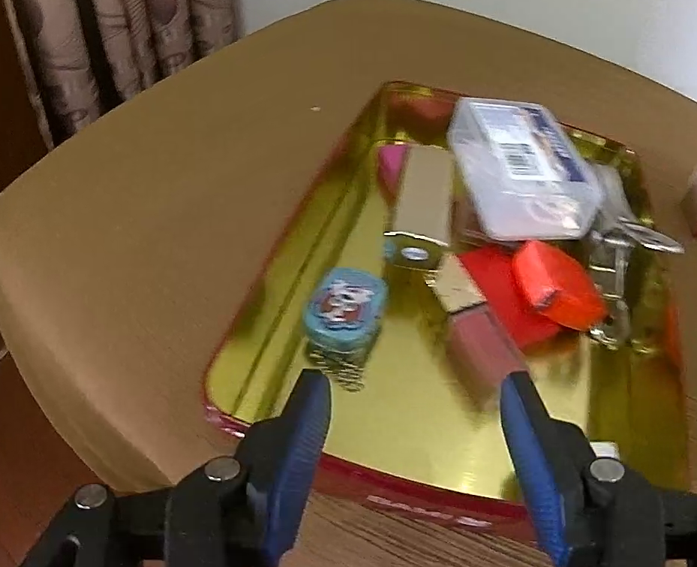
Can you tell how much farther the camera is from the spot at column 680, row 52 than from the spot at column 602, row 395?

17.5 centimetres

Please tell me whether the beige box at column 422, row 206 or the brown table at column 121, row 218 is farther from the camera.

the brown table

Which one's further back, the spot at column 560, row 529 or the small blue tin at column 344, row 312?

the small blue tin at column 344, row 312

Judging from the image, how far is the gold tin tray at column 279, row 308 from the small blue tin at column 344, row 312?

3.5 centimetres

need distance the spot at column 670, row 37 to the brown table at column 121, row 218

63.3 centimetres

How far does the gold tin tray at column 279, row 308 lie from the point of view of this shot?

24.4 centimetres

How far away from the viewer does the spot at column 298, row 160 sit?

36.0 centimetres

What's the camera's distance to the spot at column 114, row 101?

86.4 centimetres

